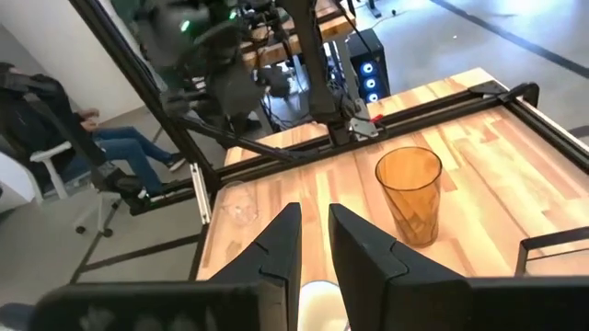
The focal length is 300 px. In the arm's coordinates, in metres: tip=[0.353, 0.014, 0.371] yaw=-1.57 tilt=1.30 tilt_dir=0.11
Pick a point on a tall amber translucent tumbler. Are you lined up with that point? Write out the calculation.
Tall amber translucent tumbler: pixel (409, 165)
Going straight down, the gripper lands: below the picture
Error right in the picture ≈ 0.088 m
Error up in the picture ≈ 0.293 m
Picture right, in the arm's axes = (cos(yaw), sin(yaw)) = (cos(-1.57), sin(-1.57)) = (0.001, -1.000)
Picture up, in the arm's axes = (-sin(yaw), cos(yaw)) = (1.000, 0.001)
Move = error right × picture right + error up × picture up = 0.088 × (0.001, -1.000) + 0.293 × (1.000, 0.001) = (0.293, -0.088) m
New position = tip + move = (0.353, 0.014) + (0.293, -0.088) = (0.646, -0.074) m
Distance to move = √(0.293² + (-0.088)²) = 0.306 m
Lined up (within 0.02 m)? 0.306 ≥ 0.02, so no
